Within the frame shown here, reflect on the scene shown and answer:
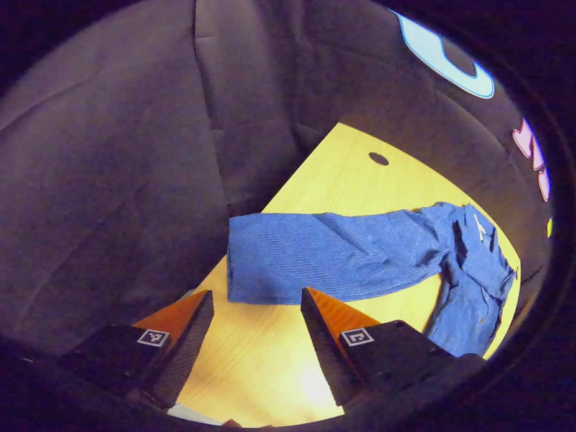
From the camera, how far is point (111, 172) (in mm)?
256

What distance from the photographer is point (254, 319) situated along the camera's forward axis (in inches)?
7.29

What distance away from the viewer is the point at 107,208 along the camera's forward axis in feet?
0.916

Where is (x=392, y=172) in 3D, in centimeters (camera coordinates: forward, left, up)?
(41.4, -25.0, 11.5)

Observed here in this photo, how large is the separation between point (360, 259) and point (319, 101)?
475mm

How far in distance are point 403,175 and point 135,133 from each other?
58.5cm

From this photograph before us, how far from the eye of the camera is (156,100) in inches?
10.02

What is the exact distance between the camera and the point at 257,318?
0.611 feet

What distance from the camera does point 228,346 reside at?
0.161 meters

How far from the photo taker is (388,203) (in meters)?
0.348

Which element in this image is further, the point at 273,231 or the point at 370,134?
the point at 370,134

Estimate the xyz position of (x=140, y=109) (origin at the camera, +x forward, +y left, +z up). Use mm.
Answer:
(239, 257, 231)

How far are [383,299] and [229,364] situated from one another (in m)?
0.207

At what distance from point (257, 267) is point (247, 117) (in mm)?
440

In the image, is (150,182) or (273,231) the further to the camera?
(150,182)

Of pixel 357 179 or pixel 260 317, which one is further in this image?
pixel 357 179

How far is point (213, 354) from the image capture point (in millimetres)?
152

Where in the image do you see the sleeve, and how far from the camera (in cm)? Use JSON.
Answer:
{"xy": [305, 258], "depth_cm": 24.5}
